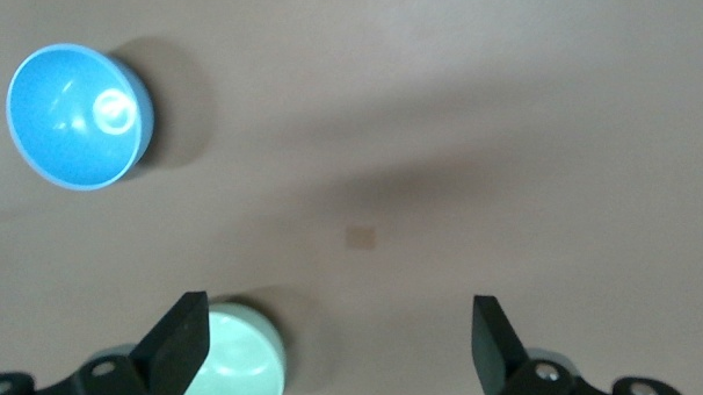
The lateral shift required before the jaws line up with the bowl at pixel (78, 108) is 28.7 centimetres to the left.
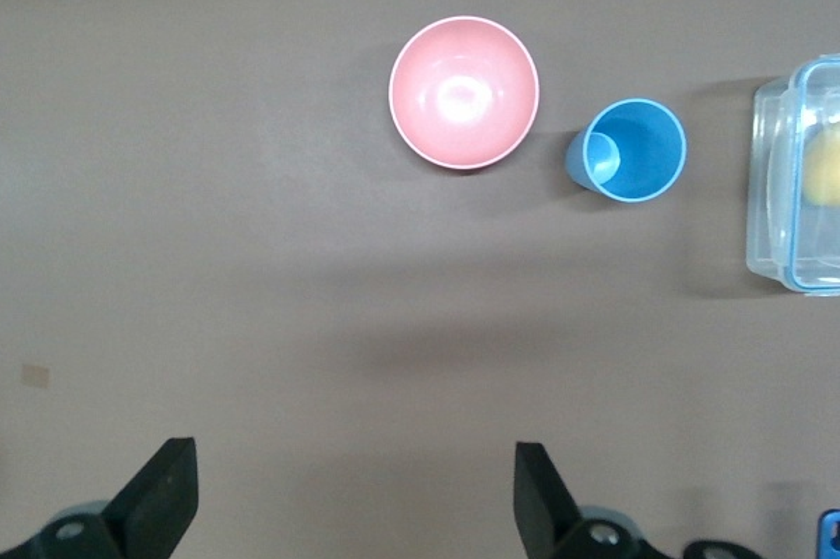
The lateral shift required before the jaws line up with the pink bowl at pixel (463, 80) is 8.0 centimetres to the right.
